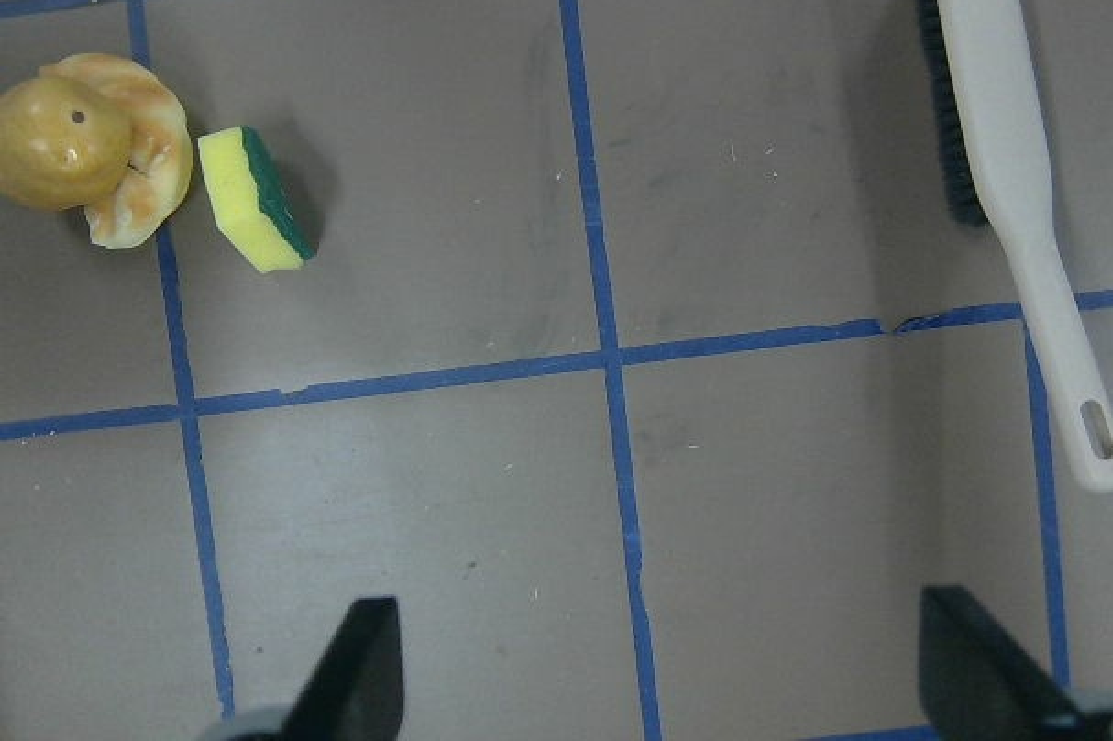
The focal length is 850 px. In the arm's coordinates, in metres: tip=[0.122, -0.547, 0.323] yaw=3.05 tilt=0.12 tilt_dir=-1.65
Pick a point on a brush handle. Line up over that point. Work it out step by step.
Brush handle: pixel (1082, 415)
Where the gripper would land: (619, 417)
Offset right in the picture ≈ 0.222 m
Offset up in the picture ≈ 0.003 m
Picture right, in the arm's axes = (cos(yaw), sin(yaw)) = (cos(3.05), sin(3.05)) = (-0.996, 0.091)
Picture up, in the arm's axes = (-sin(yaw), cos(yaw)) = (-0.091, -0.996)
Move = offset right × picture right + offset up × picture up = 0.222 × (-0.996, 0.091) + 0.003 × (-0.091, -0.996) = (-0.221, 0.017) m
Target = tip + move = (0.122, -0.547) + (-0.221, 0.017) = (-0.099, -0.530) m
Length of the move = √((-0.221)² + 0.017²) = 0.222 m
Lined up before the move (within 0.02 m)? 0.222 ≥ 0.02, so no
